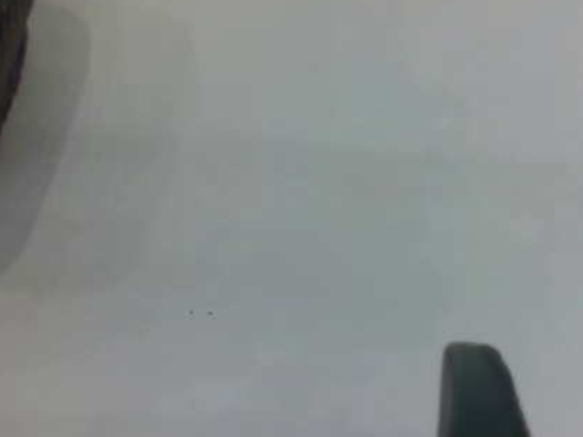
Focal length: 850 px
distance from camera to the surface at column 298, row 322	460mm
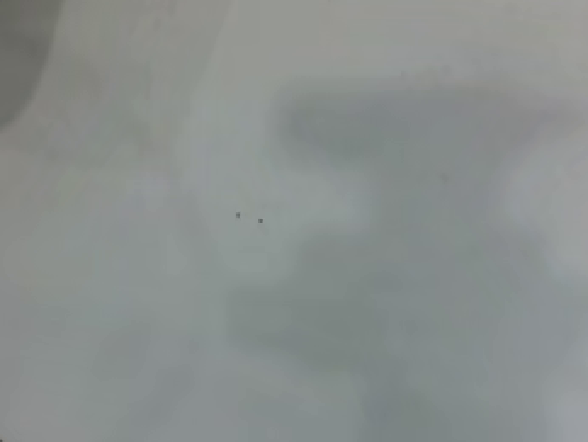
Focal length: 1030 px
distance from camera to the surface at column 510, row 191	447mm
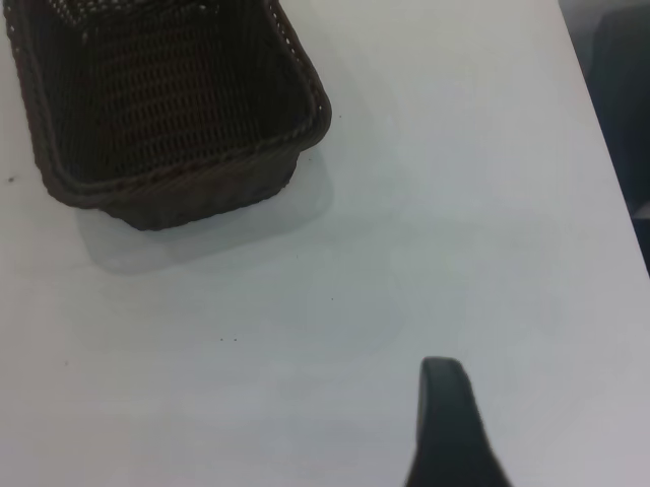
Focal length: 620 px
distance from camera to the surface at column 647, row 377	456mm
